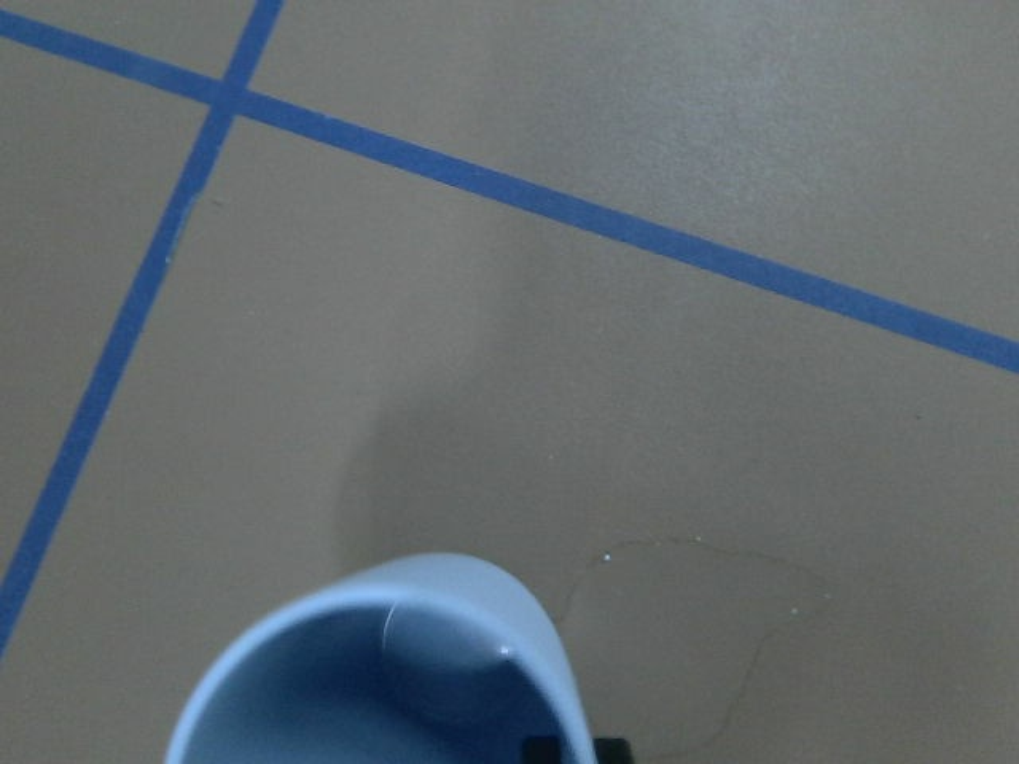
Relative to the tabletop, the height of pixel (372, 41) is 0.0 cm.
